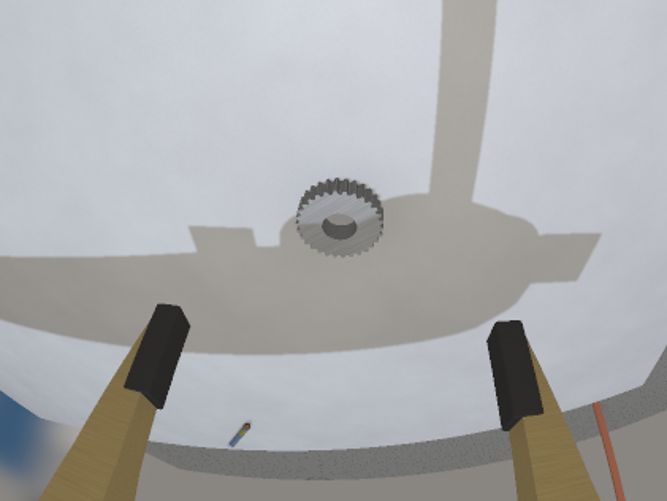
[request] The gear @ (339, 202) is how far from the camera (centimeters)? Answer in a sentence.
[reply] The camera is separated from the gear @ (339, 202) by 12.9cm.
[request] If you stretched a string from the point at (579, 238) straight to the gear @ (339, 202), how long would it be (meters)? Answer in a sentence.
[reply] The estimated distance from the gear @ (339, 202) to the point at (579, 238) is 0.105m.
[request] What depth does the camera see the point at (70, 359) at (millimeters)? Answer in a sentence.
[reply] Measured from the camera, the point at (70, 359) is 284mm away.
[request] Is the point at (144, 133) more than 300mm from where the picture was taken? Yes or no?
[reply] No.
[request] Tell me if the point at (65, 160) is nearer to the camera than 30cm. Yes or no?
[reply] Yes.
